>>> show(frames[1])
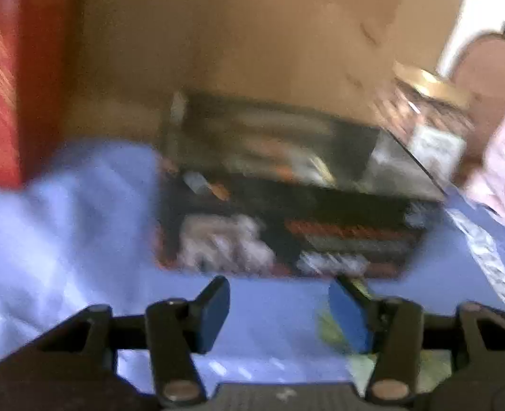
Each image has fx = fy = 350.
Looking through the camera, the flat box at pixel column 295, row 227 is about 22 centimetres away.
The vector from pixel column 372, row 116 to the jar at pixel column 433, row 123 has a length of 8 centimetres.
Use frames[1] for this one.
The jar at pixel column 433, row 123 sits 31 centimetres from the camera.
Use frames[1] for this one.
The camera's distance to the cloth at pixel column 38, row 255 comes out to 21 centimetres.
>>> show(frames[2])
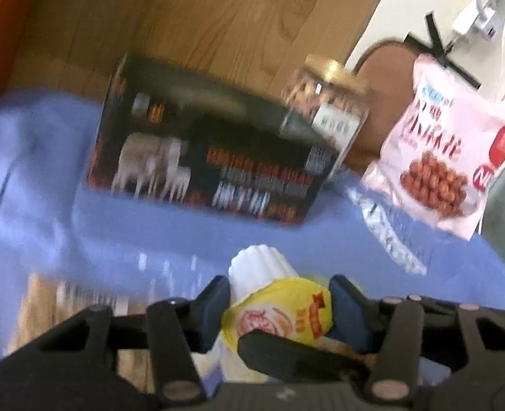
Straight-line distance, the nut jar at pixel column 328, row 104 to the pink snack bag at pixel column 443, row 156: 21 centimetres.
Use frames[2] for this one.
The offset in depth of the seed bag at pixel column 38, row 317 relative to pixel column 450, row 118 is -31 centimetres.
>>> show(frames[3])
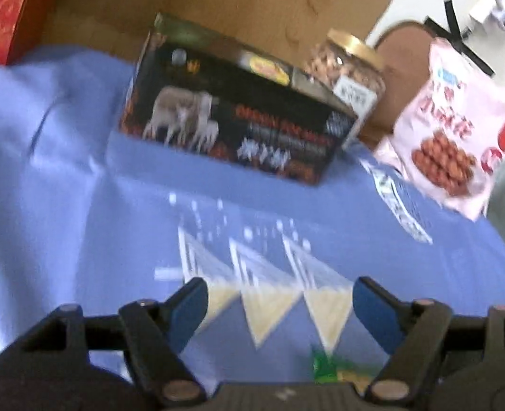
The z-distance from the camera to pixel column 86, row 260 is 16 centimetres.
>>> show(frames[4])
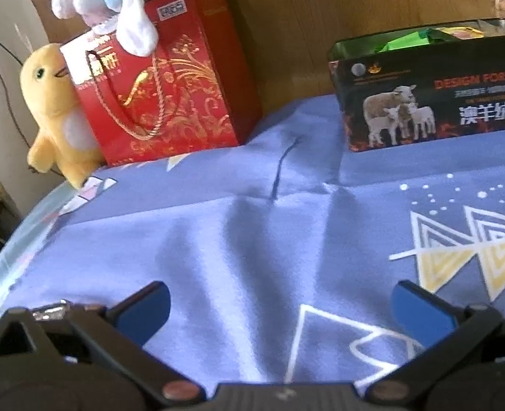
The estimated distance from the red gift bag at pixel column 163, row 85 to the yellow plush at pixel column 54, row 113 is 18 centimetres.
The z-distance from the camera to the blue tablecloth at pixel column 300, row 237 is 23 centimetres.
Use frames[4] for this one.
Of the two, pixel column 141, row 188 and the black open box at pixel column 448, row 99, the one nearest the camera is the black open box at pixel column 448, row 99.
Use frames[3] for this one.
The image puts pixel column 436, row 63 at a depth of 47 centimetres.
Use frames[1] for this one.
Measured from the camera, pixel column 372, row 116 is 38 centimetres away.
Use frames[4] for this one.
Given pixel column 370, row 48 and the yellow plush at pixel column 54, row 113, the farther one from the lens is the yellow plush at pixel column 54, row 113.
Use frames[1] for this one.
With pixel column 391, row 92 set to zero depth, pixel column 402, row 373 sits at -27 centimetres.
